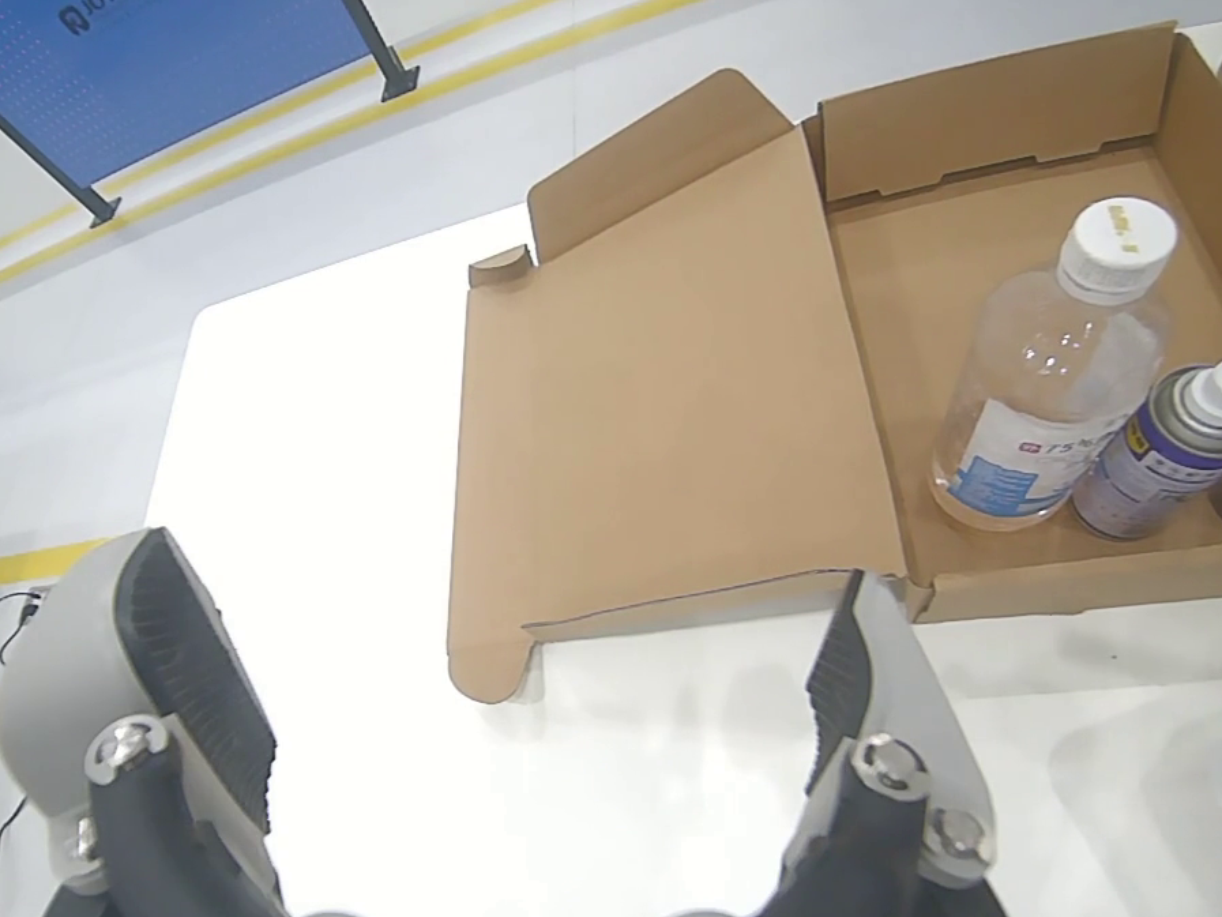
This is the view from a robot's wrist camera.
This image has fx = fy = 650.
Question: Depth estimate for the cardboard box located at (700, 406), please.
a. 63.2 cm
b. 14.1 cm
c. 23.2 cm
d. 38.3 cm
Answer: d. 38.3 cm

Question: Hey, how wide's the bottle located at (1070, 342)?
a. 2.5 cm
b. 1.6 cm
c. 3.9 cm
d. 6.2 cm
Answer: d. 6.2 cm

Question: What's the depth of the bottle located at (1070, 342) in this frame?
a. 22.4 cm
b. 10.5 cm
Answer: a. 22.4 cm

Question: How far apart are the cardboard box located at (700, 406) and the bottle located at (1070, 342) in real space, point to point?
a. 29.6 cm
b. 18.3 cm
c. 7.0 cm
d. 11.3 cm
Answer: b. 18.3 cm

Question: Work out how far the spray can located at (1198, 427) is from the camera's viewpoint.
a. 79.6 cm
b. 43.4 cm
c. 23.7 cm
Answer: c. 23.7 cm

